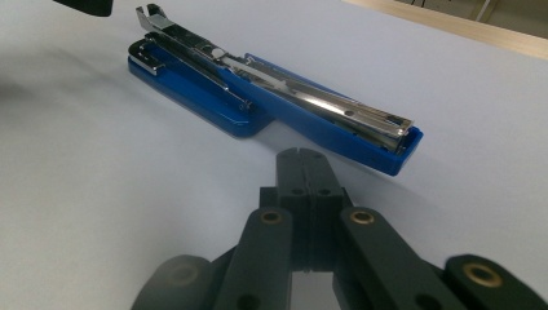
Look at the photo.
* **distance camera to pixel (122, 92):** 20.3 cm
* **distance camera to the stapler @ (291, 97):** 14.6 cm
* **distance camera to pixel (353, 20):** 27.9 cm
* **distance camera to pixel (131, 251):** 12.6 cm
